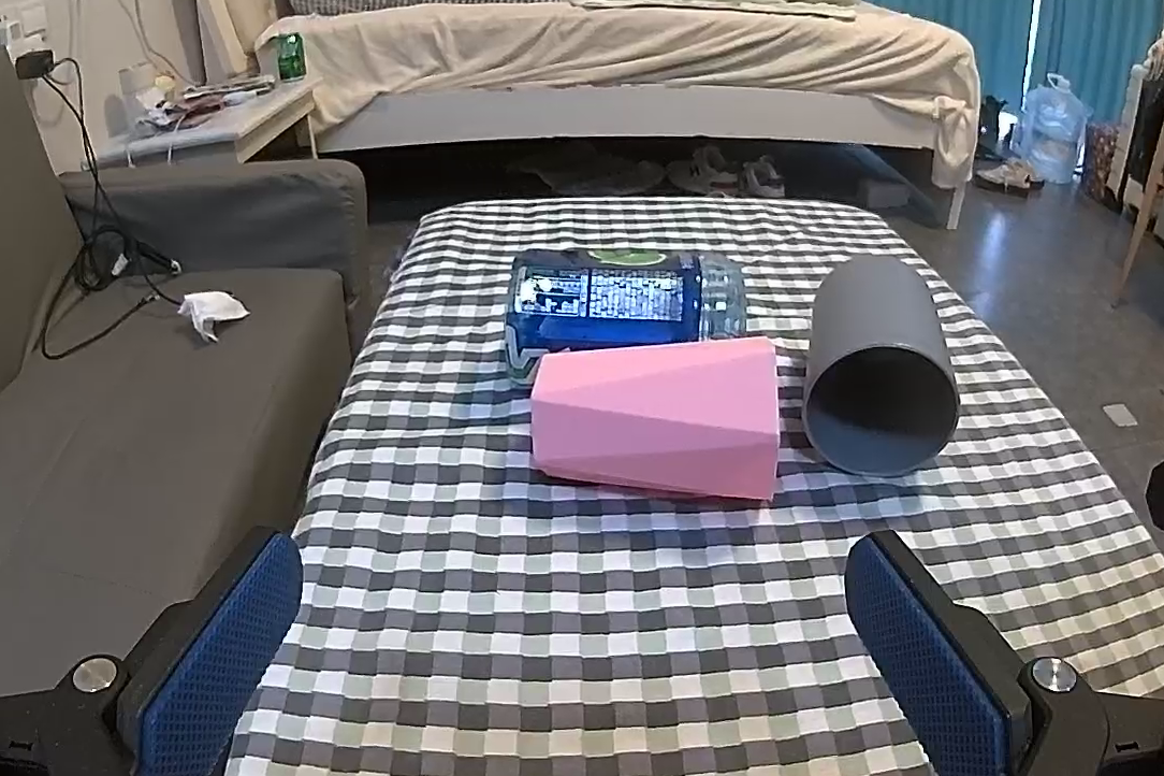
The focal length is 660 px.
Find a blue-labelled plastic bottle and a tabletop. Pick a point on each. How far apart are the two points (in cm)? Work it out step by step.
Blue-labelled plastic bottle: at (625, 299), depth ≈ 29.7 cm
Tabletop: at (598, 686), depth ≈ 20.1 cm
Offset in the image plane ≈ 13.6 cm
Depth offset = 29.7 − 20.1 = 9.6 cm
Total distance = √(offset in the image plane² + depth offset²) = √(13.6² + 9.6²) = 16.6 cm
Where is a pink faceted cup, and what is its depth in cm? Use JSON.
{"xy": [657, 417], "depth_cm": 24.6}
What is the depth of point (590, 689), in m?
0.199
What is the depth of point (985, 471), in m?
0.276
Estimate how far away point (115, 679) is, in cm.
6.1
